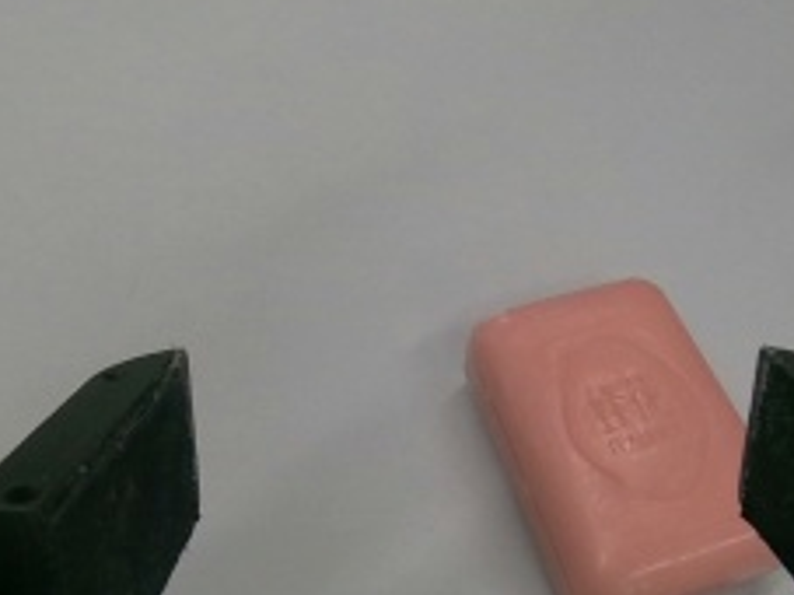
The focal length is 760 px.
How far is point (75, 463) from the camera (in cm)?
7.1
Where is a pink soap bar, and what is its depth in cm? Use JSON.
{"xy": [610, 414], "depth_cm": 17.3}
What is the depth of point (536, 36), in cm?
28.8
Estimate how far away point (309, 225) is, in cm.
23.8
